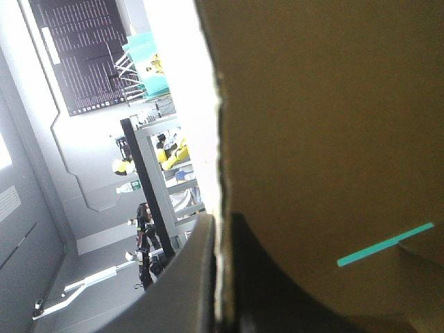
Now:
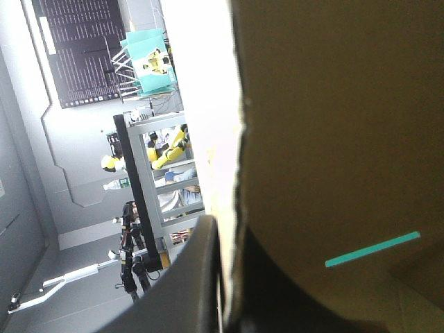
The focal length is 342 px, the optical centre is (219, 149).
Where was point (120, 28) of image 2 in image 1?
[121, 33]
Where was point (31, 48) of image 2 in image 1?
[36, 59]
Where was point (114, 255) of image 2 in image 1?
[131, 257]
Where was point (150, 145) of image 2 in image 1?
[159, 146]
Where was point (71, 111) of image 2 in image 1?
[79, 118]
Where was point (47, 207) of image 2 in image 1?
[63, 214]
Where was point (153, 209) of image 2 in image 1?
[166, 209]
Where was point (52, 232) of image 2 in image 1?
[70, 238]
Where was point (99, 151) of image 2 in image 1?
[110, 156]
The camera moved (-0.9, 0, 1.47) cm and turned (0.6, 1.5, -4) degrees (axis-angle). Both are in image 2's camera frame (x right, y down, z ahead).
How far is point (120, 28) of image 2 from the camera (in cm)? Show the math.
In image 1: (121, 33)
Lens distortion: small
With the camera's turn undone = (121, 33) rotated by (-0.6, -1.5, 4) degrees = (120, 29)
Parallax in y = 29 - 28 = 1 px, too small to triangulate
Depth: about 484.1 cm
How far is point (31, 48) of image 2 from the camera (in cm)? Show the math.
In image 1: (36, 59)
Lens distortion: small
With the camera's turn undone = (36, 59) rotated by (-0.6, -1.5, 4) degrees = (32, 49)
Parallax in x = 32 - 31 = 1 px, too small to triangulate
Depth: about 469.4 cm
